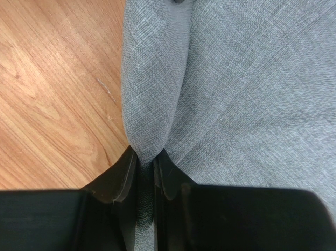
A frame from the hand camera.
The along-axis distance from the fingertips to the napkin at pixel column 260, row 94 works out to 0.028 metres.
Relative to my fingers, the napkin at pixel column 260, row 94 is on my right.
